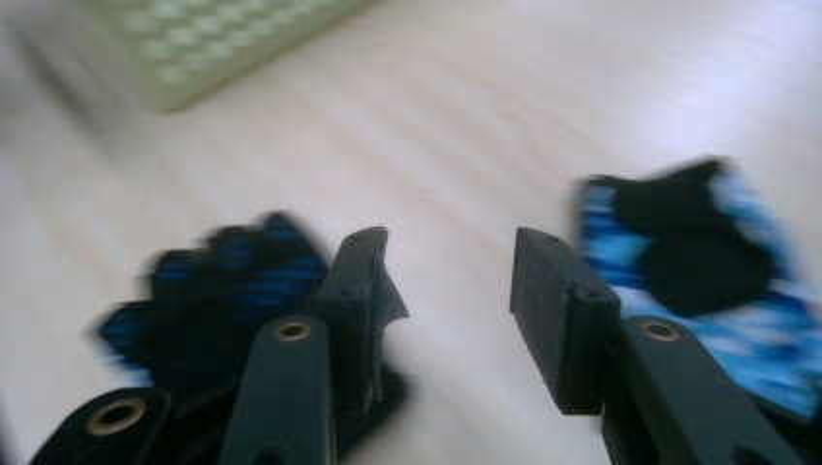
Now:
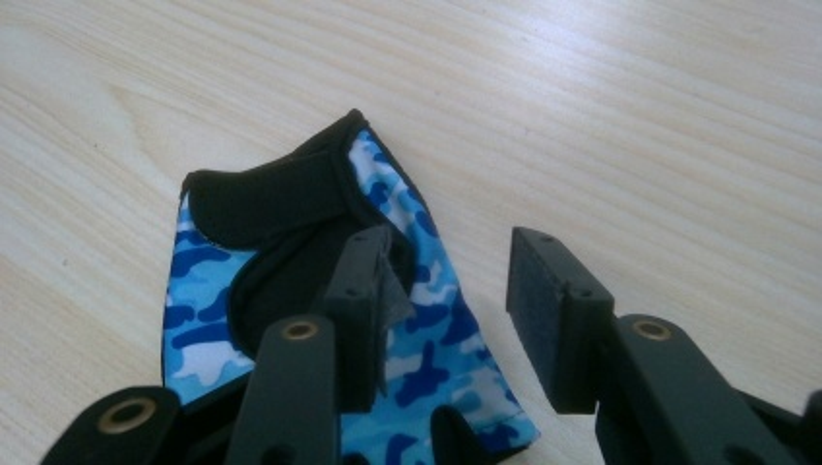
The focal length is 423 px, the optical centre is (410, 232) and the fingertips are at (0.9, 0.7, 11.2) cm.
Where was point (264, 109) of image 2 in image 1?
[618, 143]
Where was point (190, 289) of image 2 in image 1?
[605, 250]
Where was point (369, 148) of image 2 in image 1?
[732, 182]
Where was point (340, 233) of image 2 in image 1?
[713, 240]
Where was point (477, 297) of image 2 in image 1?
out of view
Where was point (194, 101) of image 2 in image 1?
[565, 128]
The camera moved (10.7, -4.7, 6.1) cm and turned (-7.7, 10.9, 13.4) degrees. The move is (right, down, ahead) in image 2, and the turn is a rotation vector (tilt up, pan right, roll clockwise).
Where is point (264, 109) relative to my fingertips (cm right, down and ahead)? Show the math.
In image 1: (618, 143)
Lens distortion: small
Without the rotation = (618, 143) rotated by (7.7, -10.9, -13.4) degrees = (501, 54)
Disparity in x = 501 − 264 = 237 px
Pixels from centre = 501 − 410 = 91 px
Depth = (focal length × move right − pixels from centre × move ahead) ÷ disparity = (423 × 10.7 − 91 × 6.1) ÷ 237 = (4526.1 − 555.1) ÷ 237 = 3971 ÷ 237 = 16.8 cm
Right of the camera = (x − centre x) × depth ÷ focal length = (264 − 410) × 16.8 ÷ 423 = -5.8 cm
Down from the camera = (y − centre y) × depth ÷ focal length = (109 − 232) × 16.8 ÷ 423 = -4.9 cm
Offset = (right, down, depth) − fingertips = (-5.8, -4.9, 16.8) − (0.9, 0.7, 11.2) = (-6.7, -5.6, 5.6) cm
Between the fingers? no
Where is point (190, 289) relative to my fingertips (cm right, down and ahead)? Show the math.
In image 1: (605, 250)
Lens distortion: small
Without the rotation = (605, 250) rotated by (7.7, -10.9, -13.4) degrees = (509, 160)
Disparity in x = 509 − 190 = 319 px
Pixels from centre = 509 − 410 = 99 px
Depth = (focal length × move right − pixels from centre × move ahead) ÷ disparity = (423 × 10.7 − 99 × 6.1) ÷ 319 = (4526.1 − 603.9) ÷ 319 = 3922.2 ÷ 319 = 12.3 cm
Right of the camera = (x − centre x) × depth ÷ focal length = (190 − 410) × 12.3 ÷ 423 = -6.4 cm
Down from the camera = (y − centre y) × depth ÷ focal length = (289 − 232) × 12.3 ÷ 423 = 1.7 cm
Offset = (right, down, depth) − fingertips = (-6.4, 1.7, 12.3) − (0.9, 0.7, 11.2) = (-7.3, 1.0, 1.1) cm
Between the fingers? no
